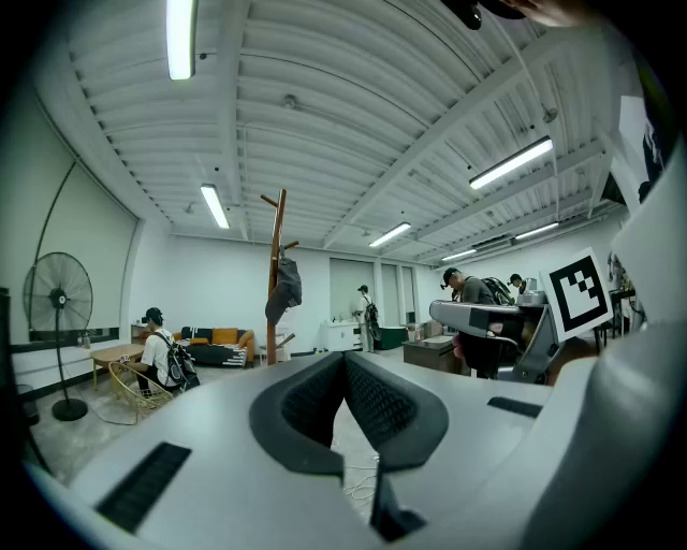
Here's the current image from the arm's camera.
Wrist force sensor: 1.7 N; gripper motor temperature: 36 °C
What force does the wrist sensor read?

The wrist force sensor reads 1.7 N.

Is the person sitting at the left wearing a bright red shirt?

No, that person's shirt is white.

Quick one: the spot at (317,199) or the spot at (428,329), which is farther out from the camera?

the spot at (317,199)

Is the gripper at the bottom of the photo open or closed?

Mostly closed, tips together

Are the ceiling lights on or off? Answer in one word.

On

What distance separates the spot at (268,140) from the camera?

roughly 177 centimetres

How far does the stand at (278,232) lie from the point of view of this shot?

roughly 85 centimetres

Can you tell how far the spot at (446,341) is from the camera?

roughly 199 centimetres

